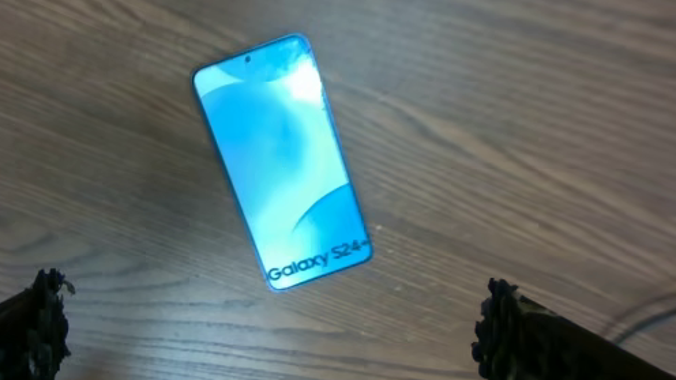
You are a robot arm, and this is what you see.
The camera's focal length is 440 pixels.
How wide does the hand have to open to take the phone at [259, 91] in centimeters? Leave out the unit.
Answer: 7.4
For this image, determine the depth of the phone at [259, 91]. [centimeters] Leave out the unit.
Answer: 27.4
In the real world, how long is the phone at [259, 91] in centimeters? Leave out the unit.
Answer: 15.6
